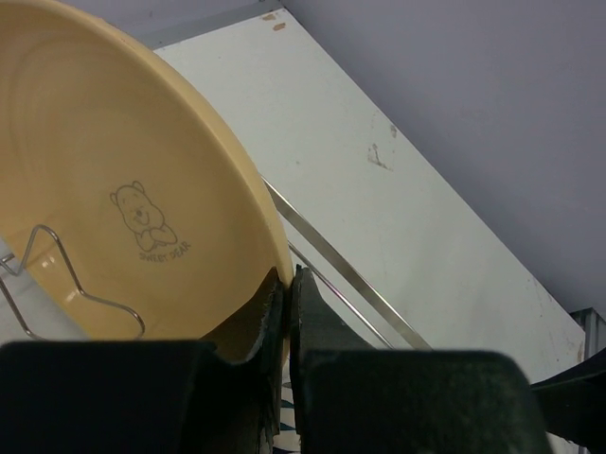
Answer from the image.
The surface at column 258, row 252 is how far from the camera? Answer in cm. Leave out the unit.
14.7
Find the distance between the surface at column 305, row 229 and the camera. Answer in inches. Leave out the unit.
10.4
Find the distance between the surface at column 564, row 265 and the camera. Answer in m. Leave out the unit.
0.602
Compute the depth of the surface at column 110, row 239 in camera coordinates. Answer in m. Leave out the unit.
0.195
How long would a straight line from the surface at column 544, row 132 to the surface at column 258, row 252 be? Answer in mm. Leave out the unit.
527
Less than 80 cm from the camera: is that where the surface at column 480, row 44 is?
yes
